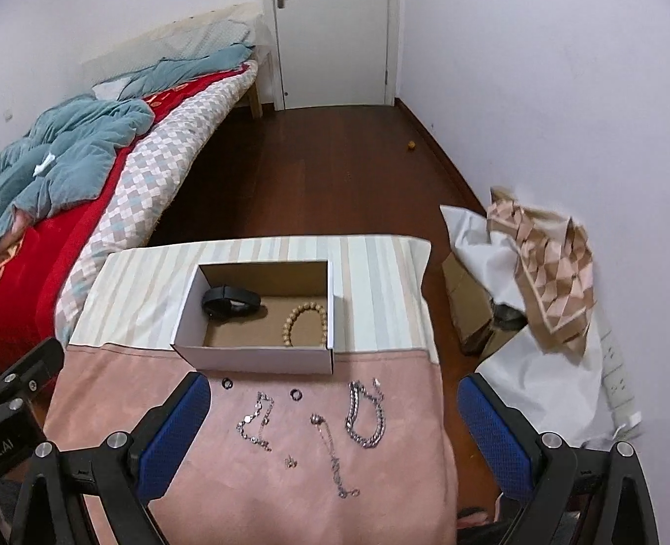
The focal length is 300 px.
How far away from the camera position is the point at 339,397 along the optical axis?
31.9 centimetres

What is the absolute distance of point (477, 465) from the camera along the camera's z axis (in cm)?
58.5

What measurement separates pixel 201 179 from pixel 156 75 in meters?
0.905

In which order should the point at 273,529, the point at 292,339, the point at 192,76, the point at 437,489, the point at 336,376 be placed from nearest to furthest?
the point at 273,529 → the point at 437,489 → the point at 336,376 → the point at 292,339 → the point at 192,76

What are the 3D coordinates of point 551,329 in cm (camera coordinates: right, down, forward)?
(48.7, 12.0, 54.6)

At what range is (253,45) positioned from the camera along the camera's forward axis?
1502 mm

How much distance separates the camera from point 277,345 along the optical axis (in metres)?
0.362

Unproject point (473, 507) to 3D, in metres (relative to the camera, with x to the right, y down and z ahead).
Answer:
(0.342, 0.564, 0.513)

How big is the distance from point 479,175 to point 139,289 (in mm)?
1217

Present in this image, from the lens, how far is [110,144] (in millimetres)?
614

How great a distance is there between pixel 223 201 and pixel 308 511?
1.295 m

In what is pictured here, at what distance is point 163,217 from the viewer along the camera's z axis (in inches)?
48.66

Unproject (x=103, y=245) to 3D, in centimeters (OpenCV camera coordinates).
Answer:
(-46.1, -6.1, 47.6)

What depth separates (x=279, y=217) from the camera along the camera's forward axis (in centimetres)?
120.0

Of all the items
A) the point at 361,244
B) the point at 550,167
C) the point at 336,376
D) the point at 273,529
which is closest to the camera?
the point at 273,529

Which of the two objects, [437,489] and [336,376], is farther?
[336,376]

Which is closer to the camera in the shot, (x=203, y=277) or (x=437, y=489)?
(x=437, y=489)

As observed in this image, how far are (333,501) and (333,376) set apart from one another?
14.4 centimetres

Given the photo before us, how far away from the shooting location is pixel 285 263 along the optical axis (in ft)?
1.185

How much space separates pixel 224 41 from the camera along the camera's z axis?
1.459 m

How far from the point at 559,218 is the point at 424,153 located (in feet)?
3.473

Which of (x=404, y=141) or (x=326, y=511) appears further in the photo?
(x=404, y=141)

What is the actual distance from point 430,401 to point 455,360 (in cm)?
54.0
